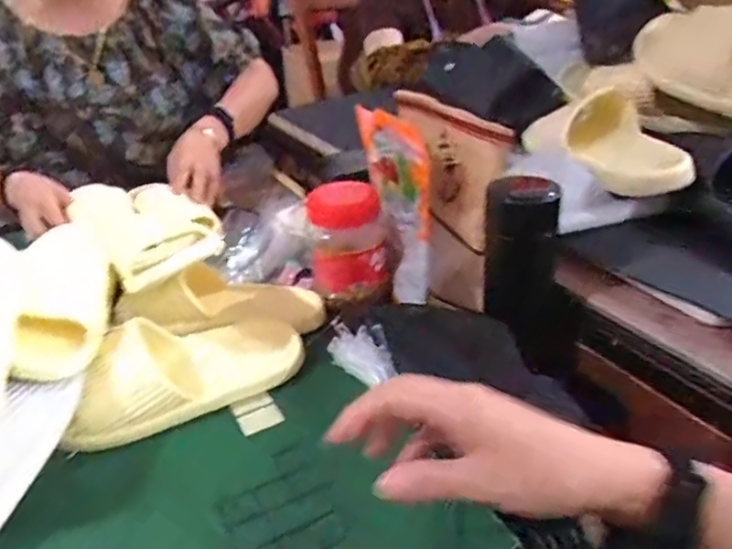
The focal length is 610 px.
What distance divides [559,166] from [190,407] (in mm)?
437

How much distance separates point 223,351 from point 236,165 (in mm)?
596

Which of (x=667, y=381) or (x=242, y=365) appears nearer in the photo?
(x=667, y=381)

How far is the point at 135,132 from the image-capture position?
1.076m

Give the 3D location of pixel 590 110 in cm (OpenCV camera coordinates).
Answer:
(27.4, -20.0, 73.9)

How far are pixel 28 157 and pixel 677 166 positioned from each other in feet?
3.313

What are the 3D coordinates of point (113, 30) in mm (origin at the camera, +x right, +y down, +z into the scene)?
(-428, -412, 1025)

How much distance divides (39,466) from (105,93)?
0.751 meters

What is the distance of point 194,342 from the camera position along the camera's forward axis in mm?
617

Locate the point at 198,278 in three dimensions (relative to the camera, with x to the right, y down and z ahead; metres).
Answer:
(-0.190, 0.005, 0.688)

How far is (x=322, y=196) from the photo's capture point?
0.735 metres

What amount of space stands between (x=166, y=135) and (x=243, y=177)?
0.156m

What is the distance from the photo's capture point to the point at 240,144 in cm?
112.7

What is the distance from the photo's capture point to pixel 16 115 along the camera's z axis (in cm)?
101.9

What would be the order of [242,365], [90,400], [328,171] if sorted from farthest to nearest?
[328,171] → [242,365] → [90,400]

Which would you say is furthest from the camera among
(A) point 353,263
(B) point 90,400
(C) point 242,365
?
(A) point 353,263

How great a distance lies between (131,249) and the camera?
31.06 inches

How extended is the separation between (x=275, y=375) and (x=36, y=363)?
0.210m

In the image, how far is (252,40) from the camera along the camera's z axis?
1118mm

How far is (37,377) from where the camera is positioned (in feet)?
1.671

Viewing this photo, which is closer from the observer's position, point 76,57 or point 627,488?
point 627,488

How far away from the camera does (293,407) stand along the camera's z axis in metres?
0.577
